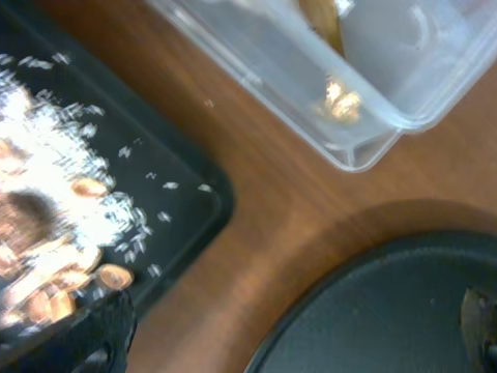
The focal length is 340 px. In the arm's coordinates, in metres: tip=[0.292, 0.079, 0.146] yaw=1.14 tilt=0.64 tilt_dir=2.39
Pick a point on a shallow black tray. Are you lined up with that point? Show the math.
Shallow black tray: pixel (10, 26)
Going straight down, the gripper lands at: (249, 263)
Gap right in the image: about -0.164 m
Gap up in the image: about 0.158 m
Image right, in the arm's axes = (cos(yaw), sin(yaw)) = (cos(1.14), sin(1.14)) = (0.418, 0.909)
Image up, in the arm's axes = (-sin(yaw), cos(yaw)) = (-0.909, 0.418)
Move = gap right * image right + gap up * image up = -0.164 * (0.418, 0.909) + 0.158 * (-0.909, 0.418) = (-0.212, -0.083) m
Target = tip + move = (0.292, 0.079) + (-0.212, -0.083) = (0.080, -0.004) m
Length of the move = sqrt((-0.212)^2 + (-0.083)^2) = 0.228 m
Lined up (within 0.02 m)? 0.228 >= 0.02, so no
